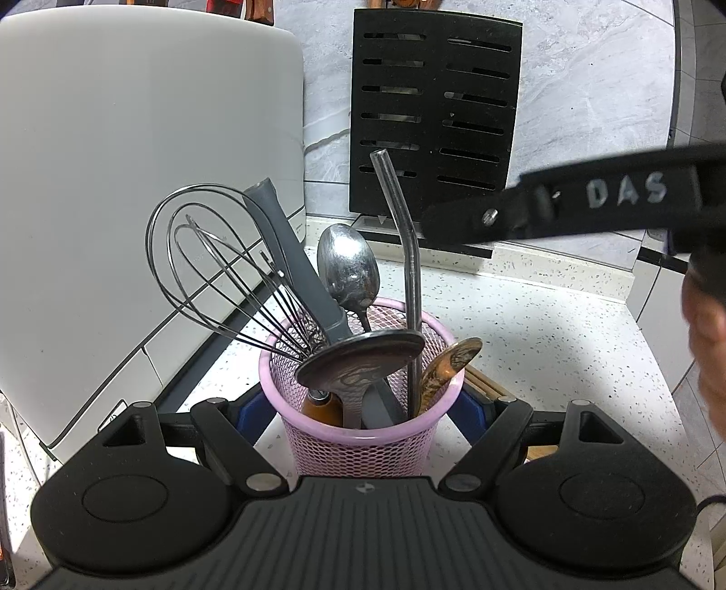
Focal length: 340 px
Which is nearer to us in this shot, point <540, 257> or the grey handle at <291, 259>?
the grey handle at <291, 259>
Of the speckled white table at <544, 345> and the wooden spoon at <446, 368>, which has the smaller depth?
the wooden spoon
Work out how much farther point <378, 202> lies from the camera than point <257, 233> does. (Unit: millimeters)
56 mm
Can you tell how far point <414, 143> is from the camera (millimeters)?
308 mm
